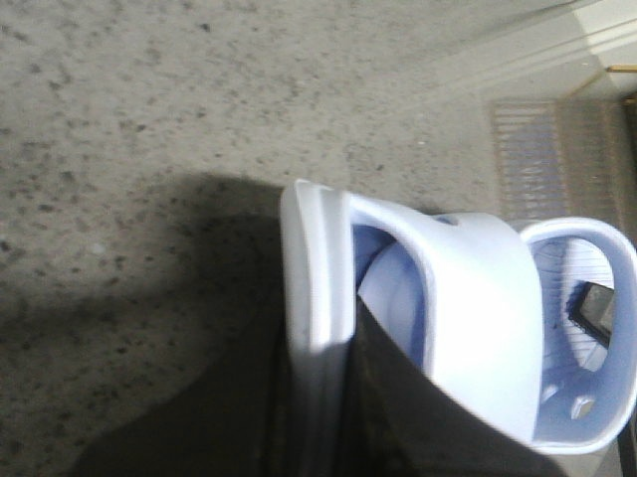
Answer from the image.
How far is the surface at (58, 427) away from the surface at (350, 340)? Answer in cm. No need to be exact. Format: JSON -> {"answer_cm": 7}
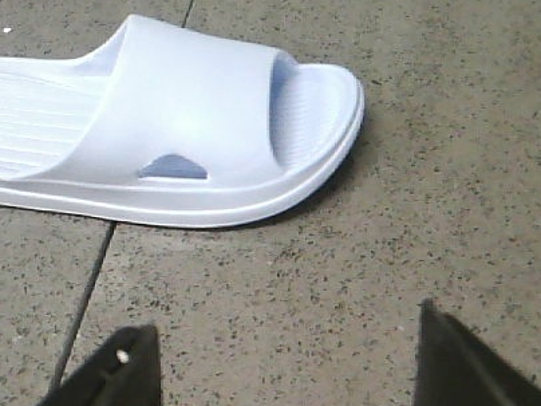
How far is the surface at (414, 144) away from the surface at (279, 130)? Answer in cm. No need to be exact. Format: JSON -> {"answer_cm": 8}
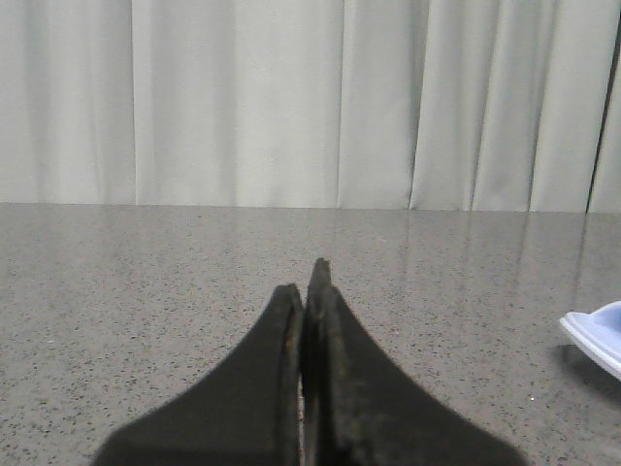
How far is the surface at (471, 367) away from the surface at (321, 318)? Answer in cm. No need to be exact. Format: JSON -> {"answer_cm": 26}
